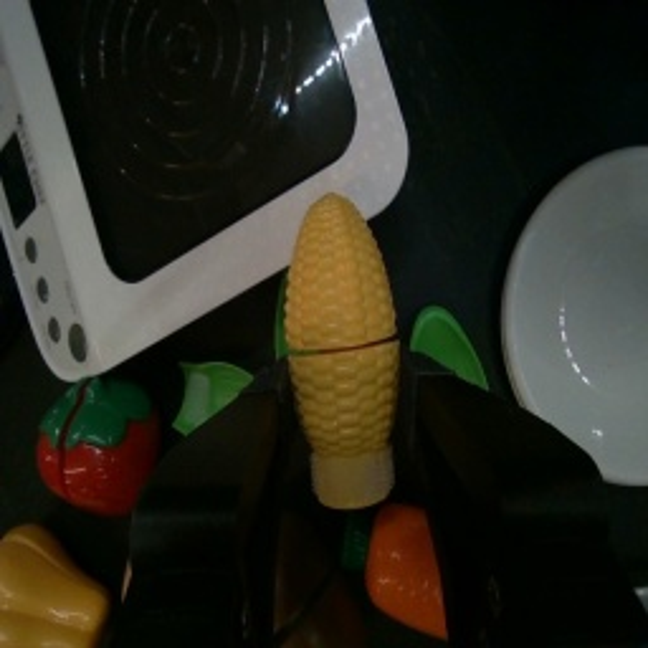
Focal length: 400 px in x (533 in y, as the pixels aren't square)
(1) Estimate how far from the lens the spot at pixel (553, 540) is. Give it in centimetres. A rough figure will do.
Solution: 7 centimetres
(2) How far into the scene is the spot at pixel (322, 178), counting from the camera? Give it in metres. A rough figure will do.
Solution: 0.16 metres
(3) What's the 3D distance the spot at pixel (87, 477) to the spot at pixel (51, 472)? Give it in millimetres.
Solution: 18 millimetres
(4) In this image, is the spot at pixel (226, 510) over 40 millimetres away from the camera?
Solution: yes
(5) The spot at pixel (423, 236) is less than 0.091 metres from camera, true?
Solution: no
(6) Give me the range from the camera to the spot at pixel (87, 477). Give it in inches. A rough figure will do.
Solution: 7 inches
